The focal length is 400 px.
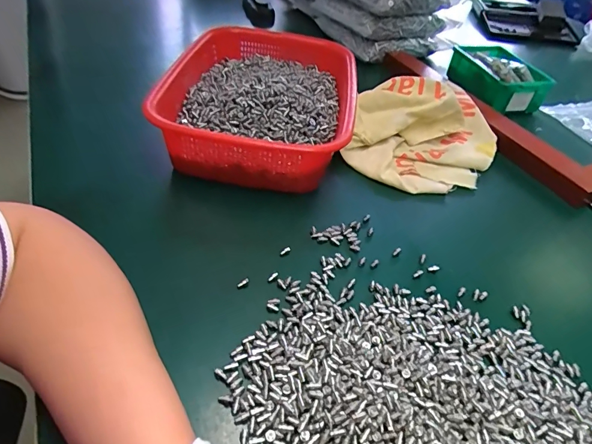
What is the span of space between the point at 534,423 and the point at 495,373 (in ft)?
0.123

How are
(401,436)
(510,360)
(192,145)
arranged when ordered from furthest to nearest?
(192,145)
(510,360)
(401,436)

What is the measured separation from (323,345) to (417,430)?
0.080 metres

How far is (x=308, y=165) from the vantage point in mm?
390

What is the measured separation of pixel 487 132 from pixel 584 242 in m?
0.181

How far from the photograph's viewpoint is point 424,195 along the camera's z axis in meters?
0.447

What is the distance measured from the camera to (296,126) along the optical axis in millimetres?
429

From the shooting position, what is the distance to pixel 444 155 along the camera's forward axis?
1.601ft

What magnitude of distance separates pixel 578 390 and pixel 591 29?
930 mm

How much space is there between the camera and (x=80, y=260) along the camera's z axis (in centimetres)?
24.9

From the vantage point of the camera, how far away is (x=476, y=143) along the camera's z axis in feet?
1.700

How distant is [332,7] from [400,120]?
0.396 meters

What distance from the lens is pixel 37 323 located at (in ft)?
0.726

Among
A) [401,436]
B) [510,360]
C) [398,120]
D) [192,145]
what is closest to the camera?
[401,436]

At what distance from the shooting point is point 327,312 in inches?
12.38

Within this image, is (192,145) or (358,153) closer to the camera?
(192,145)

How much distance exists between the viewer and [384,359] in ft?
0.924

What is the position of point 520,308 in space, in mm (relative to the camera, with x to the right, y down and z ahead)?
(192, 74, 340)

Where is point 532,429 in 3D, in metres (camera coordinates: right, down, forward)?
(0.156, 0.137, 0.261)

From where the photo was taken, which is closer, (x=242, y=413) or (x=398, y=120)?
(x=242, y=413)

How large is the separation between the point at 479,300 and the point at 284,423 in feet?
0.654

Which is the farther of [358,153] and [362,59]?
[362,59]

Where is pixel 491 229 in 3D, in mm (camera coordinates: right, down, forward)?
(202, 8, 410)
